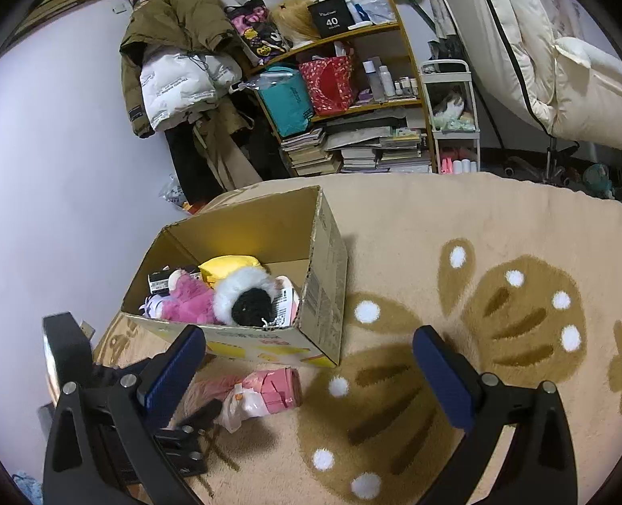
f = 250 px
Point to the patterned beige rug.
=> (490, 310)
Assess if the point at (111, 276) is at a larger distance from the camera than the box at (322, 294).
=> yes
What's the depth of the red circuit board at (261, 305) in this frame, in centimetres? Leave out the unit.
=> red circuit board not visible
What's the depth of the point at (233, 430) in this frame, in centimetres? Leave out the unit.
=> 18.2
